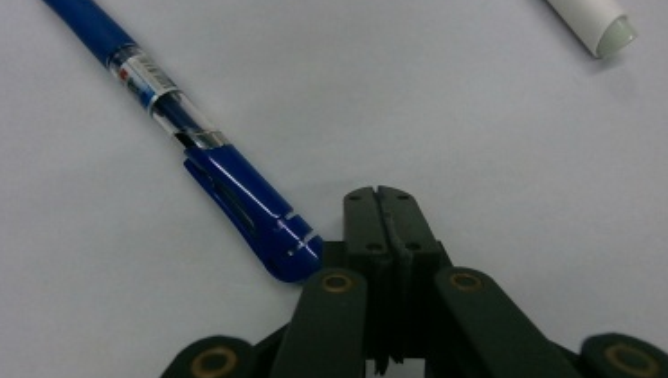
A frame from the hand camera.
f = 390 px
**What is the depth value of the blue pen @ x=179, y=126?**
11.4 centimeters

**Figure out whether the point at x=654, y=42 or the point at x=352, y=274 is nearer the camera.**
The point at x=352, y=274

**depth of the point at x=85, y=159**
11.8 centimeters

**At what distance from the camera does the point at x=297, y=51 appear?**
12.4 centimeters

**Tell me the distance from the viewpoint to the point at x=56, y=299.**
11.0 centimeters

**If I'm looking through this camera, how far away is the point at x=616, y=191?**
11.4 centimeters

**Can you tell how far the point at x=180, y=328 is from the camera?**
10.8 centimeters

**What is the Euclidean distance between the point at x=56, y=299 and the blue pen @ x=179, y=126?**
5.9 centimeters

